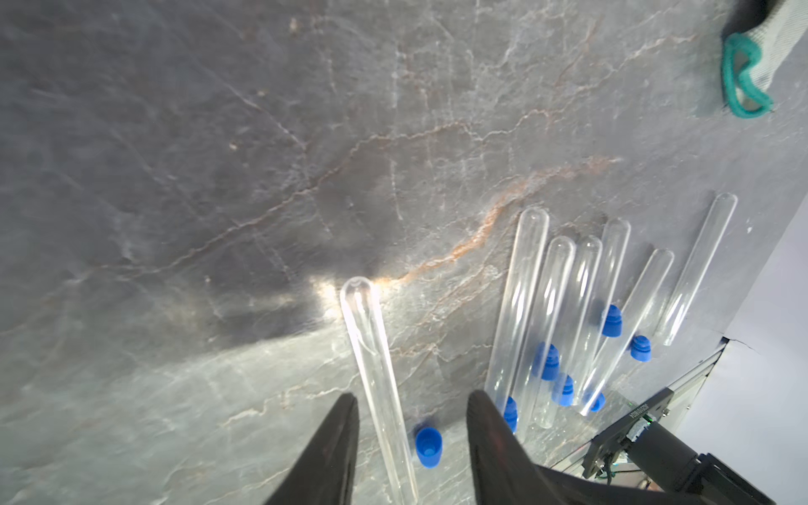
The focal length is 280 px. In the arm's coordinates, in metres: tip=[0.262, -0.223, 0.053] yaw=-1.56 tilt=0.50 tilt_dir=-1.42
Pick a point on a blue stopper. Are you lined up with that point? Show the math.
Blue stopper: at (427, 439)
Going straight down, the gripper lands at: (368, 343)
Error right in the image ≈ 0.029 m
Error up in the image ≈ -0.073 m
Image right, in the arm's axes = (cos(yaw), sin(yaw)) = (cos(-1.56), sin(-1.56)) = (0.011, -1.000)
Image up, in the arm's axes = (-sin(yaw), cos(yaw)) = (1.000, 0.011)
Move = error right × image right + error up × image up = 0.029 × (0.011, -1.000) + (-0.073) × (1.000, 0.011) = (-0.073, -0.030) m
Goal = tip + move = (0.262, -0.223) + (-0.073, -0.030) = (0.189, -0.253) m
Distance to move = √((-0.073)² + (-0.030)²) = 0.079 m
Lined up (within 0.02 m)? 0.079 ≥ 0.02, so no
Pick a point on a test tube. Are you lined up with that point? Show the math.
Test tube: at (360, 293)
Going straight down, the gripper lands at: (368, 343)
Error right in the image ≈ -0.002 m
Error up in the image ≈ 0.024 m
Image right, in the arm's axes = (cos(yaw), sin(yaw)) = (cos(-1.56), sin(-1.56)) = (0.011, -1.000)
Image up, in the arm's axes = (-sin(yaw), cos(yaw)) = (1.000, 0.011)
Move = error right × image right + error up × image up = -0.002 × (0.011, -1.000) + 0.024 × (1.000, 0.011) = (0.024, 0.002) m
Goal = tip + move = (0.262, -0.223) + (0.024, 0.002) = (0.286, -0.221) m
Distance to move = √(0.024² + 0.002²) = 0.024 m
Lined up (within 0.02 m)? 0.024 ≥ 0.02, so no
